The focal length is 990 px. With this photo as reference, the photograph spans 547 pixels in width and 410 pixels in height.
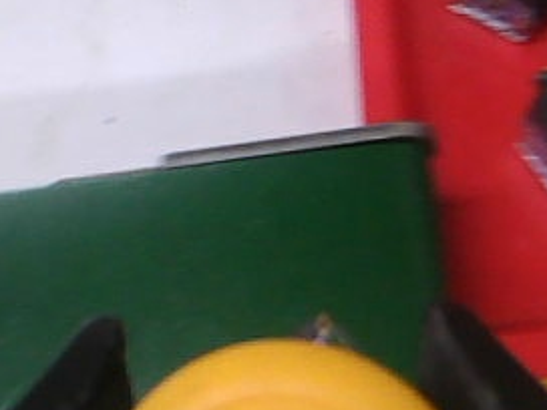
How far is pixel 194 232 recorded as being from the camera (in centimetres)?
27.9

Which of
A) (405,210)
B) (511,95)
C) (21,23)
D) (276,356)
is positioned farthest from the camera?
(21,23)

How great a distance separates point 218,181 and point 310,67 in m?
0.109

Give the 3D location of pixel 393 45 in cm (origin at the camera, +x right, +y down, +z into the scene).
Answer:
(4.2, -5.6, 34.2)

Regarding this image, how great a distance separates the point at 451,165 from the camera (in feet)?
1.151

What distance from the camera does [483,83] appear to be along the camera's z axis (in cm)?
36.3

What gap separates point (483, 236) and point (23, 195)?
0.154 m

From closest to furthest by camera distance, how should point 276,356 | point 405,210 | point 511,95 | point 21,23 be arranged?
point 276,356
point 405,210
point 511,95
point 21,23

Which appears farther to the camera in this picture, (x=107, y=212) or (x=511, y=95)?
(x=511, y=95)

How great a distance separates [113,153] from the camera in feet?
1.213

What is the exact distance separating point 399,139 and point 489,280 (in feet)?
0.250

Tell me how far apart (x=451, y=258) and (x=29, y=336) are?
0.143 meters

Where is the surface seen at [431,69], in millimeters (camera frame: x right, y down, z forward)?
(59, -51, 367)

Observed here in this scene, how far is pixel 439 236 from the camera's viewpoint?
10.94 inches

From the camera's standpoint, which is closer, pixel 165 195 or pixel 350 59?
pixel 165 195

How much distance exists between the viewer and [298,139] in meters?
0.287

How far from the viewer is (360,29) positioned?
34.6 centimetres

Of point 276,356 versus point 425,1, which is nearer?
point 276,356

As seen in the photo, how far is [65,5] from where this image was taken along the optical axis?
398 mm

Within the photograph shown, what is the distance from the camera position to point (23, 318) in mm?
274

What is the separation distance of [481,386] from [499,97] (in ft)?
0.916

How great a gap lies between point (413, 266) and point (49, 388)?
185 mm

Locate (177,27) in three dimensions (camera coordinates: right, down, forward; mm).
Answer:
(-38, -71, 389)
